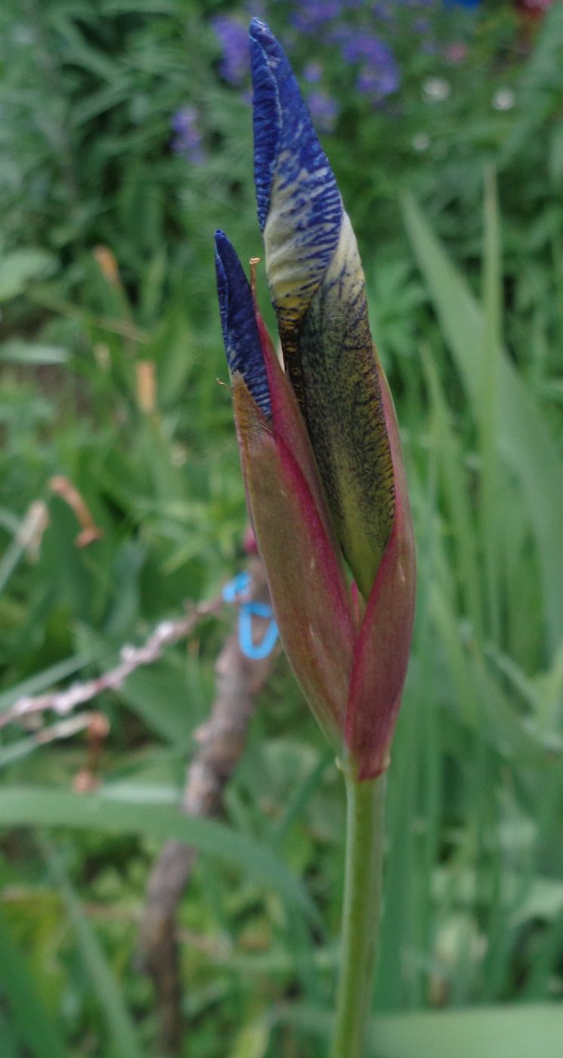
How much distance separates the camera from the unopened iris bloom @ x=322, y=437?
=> Approx. 18.8 cm
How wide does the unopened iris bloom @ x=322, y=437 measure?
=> Approx. 2.3 cm
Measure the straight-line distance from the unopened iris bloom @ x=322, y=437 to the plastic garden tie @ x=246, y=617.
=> Approx. 14.3 cm
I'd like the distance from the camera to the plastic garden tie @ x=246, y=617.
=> Approx. 32.5 cm
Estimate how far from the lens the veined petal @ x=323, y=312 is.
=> Approx. 17.8 cm
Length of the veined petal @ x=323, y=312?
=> Approx. 8.2 cm
